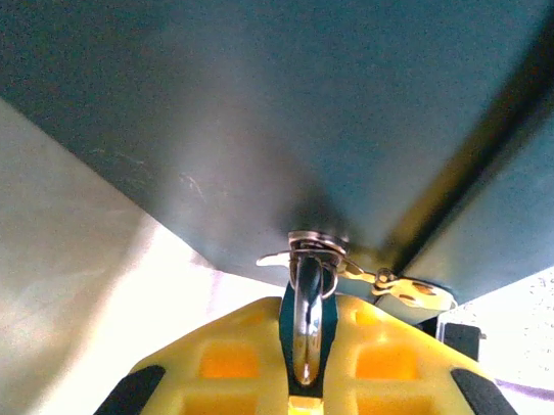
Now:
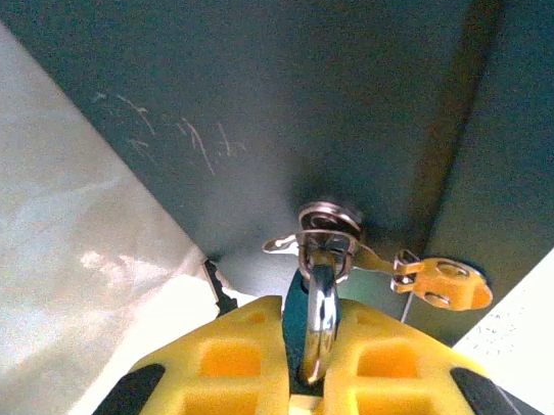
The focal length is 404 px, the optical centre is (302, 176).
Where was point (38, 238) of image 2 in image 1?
[28, 322]
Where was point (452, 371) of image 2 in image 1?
on the gripper
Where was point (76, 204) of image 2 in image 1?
[65, 292]
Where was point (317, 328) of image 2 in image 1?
moved
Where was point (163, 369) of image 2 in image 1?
on the gripper
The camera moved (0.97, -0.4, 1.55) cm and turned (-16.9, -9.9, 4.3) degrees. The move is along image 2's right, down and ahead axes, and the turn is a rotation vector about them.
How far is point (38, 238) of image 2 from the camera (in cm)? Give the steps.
In image 1: (28, 322)
Lens distortion: small
Corrected for the turn = (28, 322) rotated by (16.9, 9.9, -4.3) degrees = (138, 204)
Parallax in x = 138 - 38 = 100 px
Pixels from centre = 138 - 302 = -164 px
Depth = (focal length * move right - pixels from centre * move ahead) / parallax = (404 * 0.97 - (-164) * 1.55) / 100 = (391.88 - (-254.2)) / 100 = 646.08 / 100 = 6.5 cm
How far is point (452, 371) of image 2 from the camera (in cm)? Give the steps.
In image 1: it moves with the camera, so can't triangulate
Depth ~ 6.2 cm
